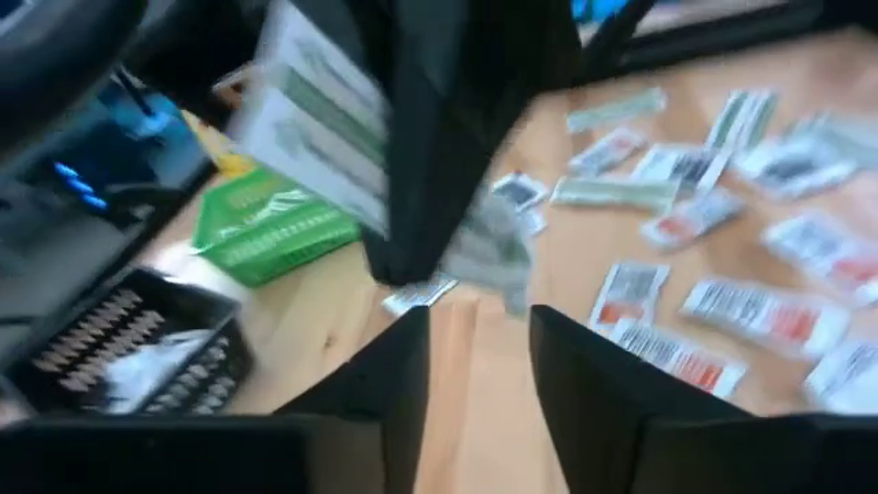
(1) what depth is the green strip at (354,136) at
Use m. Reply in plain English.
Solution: The camera sees the green strip at (354,136) at a depth of 0.09m.
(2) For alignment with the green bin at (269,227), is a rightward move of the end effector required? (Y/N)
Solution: N.
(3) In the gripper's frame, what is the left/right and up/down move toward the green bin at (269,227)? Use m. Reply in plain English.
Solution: The in-plane displacement from the gripper axis to the green bin at (269,227) amounts to 0.15m to the left and 0.05m down.
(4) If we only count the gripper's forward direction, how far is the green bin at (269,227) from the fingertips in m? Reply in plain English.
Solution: The approach depth from the fingertips to the green bin at (269,227) is about 0.24m.
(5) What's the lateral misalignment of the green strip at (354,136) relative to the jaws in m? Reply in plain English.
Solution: The TCP must translate sideways to align with the green strip at (354,136), by 0.03m to the left.
